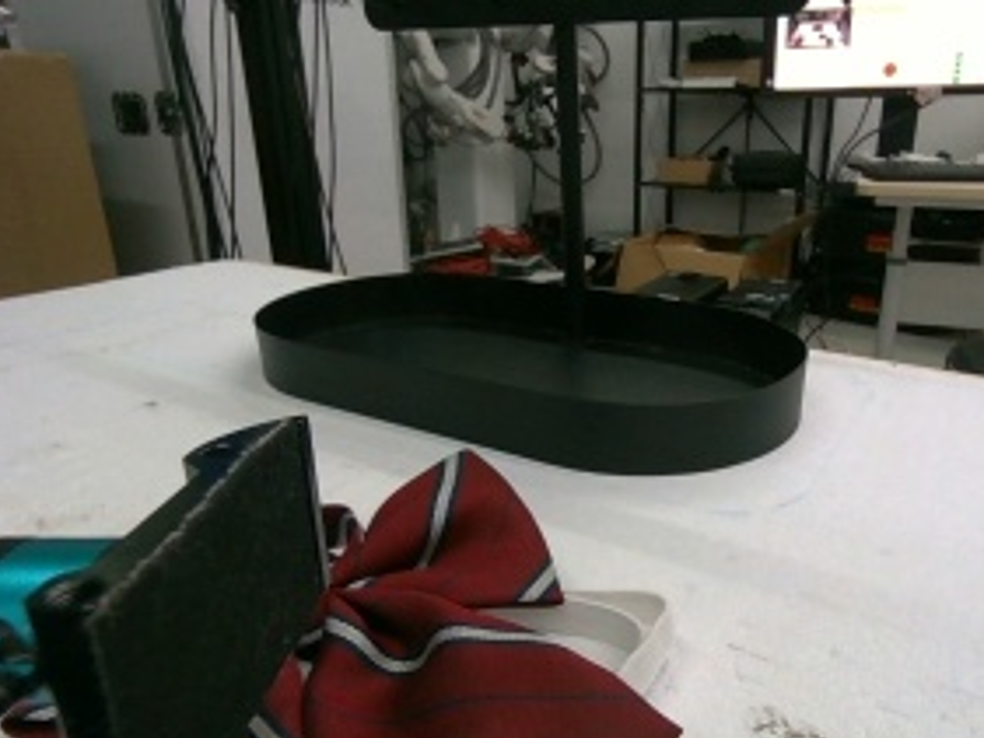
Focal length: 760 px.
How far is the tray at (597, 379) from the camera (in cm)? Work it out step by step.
Real span ≈ 25.3 cm
Edges: (261, 342), (800, 404)
Span in the image = sqrt((800 - 261)^2 + (404 - 342)^2) = 543 px
Depth = focal length * real span / span in the image = 760 * 25.3 / 543 = 35.4 cm
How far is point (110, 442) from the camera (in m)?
0.33
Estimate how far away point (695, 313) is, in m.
0.41
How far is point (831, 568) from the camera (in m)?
0.24
